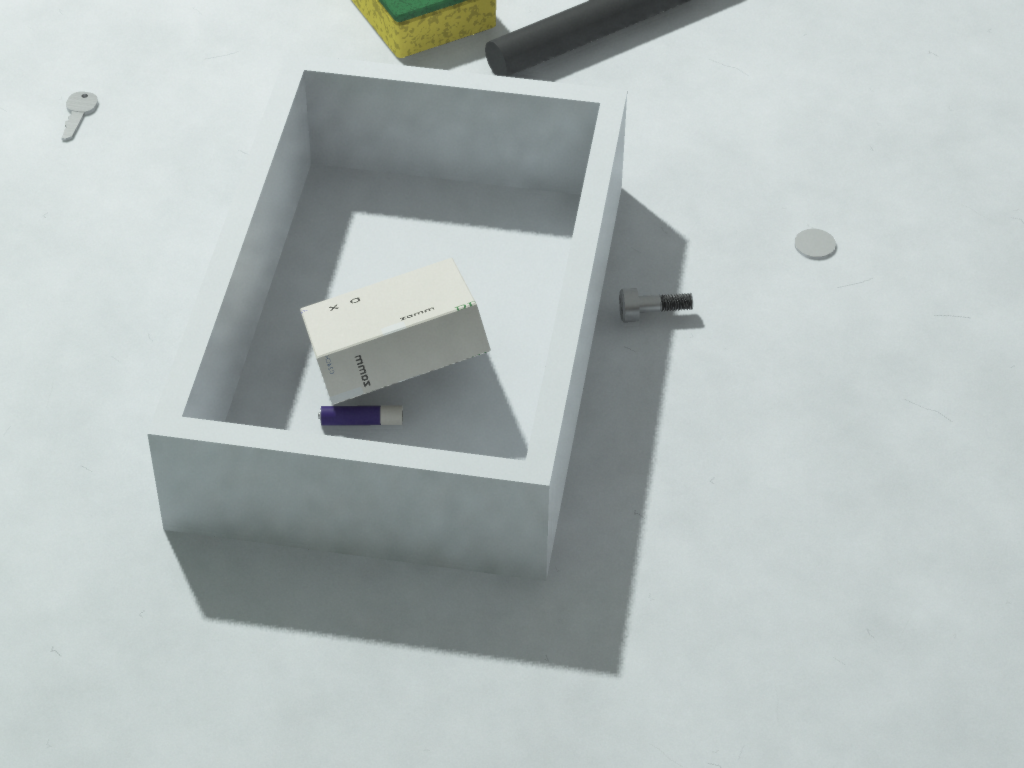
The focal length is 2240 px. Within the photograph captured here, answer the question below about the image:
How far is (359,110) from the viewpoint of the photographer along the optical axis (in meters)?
1.310

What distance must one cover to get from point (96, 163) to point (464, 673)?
43.6 centimetres

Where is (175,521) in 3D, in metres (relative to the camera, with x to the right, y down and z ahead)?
(-0.173, 0.071, 1.152)

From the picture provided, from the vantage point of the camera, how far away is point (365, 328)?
3.874 feet

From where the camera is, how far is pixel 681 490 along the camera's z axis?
3.870 ft

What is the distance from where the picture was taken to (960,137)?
1373mm

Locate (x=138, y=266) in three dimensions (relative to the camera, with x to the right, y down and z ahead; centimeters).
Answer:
(-21.5, -6.8, 129.0)

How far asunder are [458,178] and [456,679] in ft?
1.177

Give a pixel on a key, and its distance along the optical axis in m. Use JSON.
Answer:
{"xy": [78, 111], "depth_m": 1.378}

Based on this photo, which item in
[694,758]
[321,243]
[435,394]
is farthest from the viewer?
[321,243]

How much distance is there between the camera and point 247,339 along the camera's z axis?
1235 mm

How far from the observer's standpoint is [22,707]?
42.65 inches

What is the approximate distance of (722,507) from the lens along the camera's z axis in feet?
3.845

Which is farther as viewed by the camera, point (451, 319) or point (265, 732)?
point (451, 319)

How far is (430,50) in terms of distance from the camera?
1425mm

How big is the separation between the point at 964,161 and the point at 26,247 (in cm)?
56.1

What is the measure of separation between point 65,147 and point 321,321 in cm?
25.4

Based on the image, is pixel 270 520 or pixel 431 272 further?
pixel 431 272

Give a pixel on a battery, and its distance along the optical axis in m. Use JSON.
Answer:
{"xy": [361, 415], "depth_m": 1.197}
